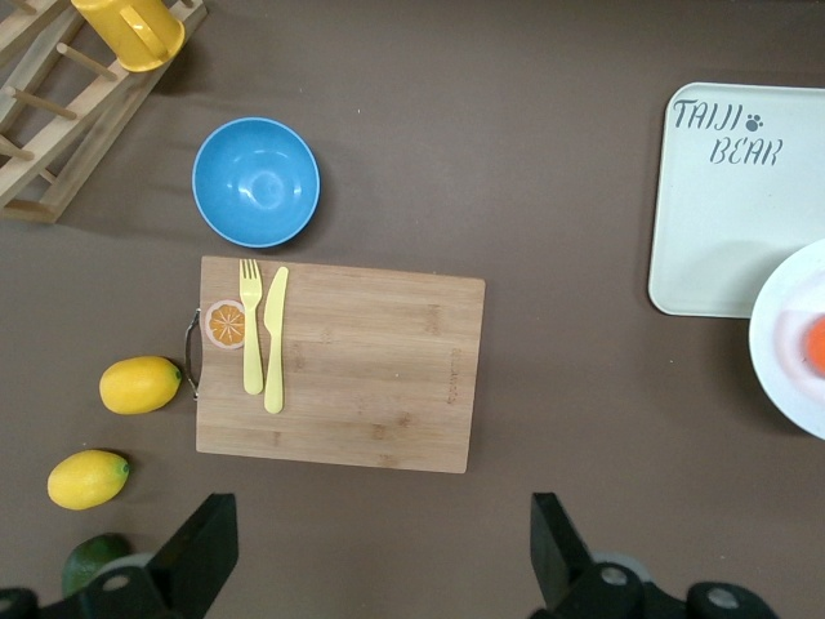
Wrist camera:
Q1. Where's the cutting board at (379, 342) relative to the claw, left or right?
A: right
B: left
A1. B: left

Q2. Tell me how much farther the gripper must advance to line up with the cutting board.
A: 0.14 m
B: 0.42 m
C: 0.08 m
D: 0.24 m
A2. B: 0.42 m

